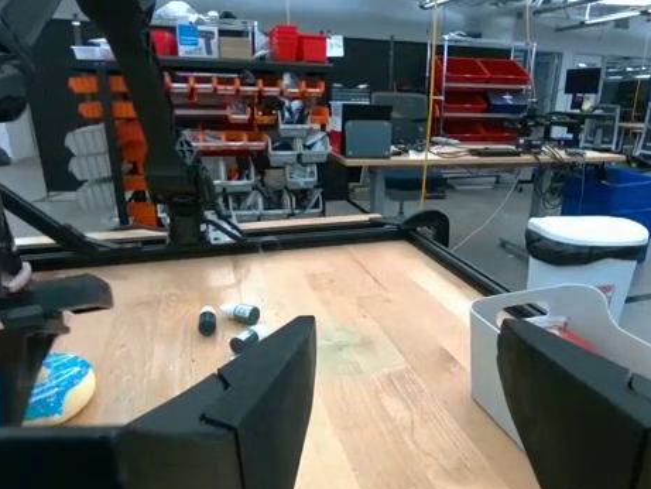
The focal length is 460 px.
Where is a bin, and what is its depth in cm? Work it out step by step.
Position in the image: (586, 248)
Edges: (525, 235), (633, 274)
Size in pixels = √((633 − 525)² + (274 − 235)²) = 115 px
True size ≈ 42.5 cm
Distance = focal length × true size / size in pixels = 460 × 42.5 / 115 = 170.0 cm
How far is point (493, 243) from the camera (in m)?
3.19
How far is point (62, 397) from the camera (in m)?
0.34
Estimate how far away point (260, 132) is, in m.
2.19
